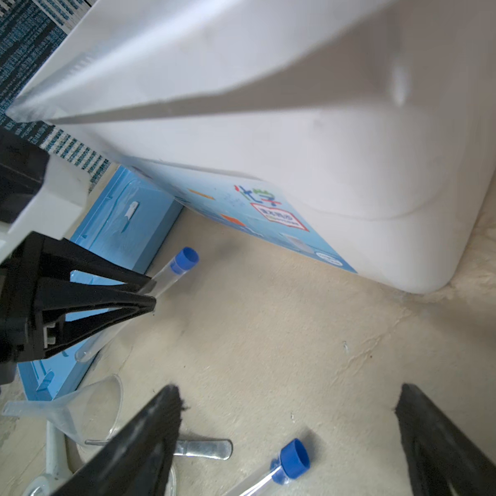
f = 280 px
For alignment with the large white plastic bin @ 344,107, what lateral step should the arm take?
right 1.1 centimetres
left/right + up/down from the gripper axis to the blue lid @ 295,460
right 0.4 centimetres; down 8.2 centimetres
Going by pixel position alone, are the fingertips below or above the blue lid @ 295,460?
above
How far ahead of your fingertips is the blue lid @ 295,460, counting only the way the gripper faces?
2.6 centimetres
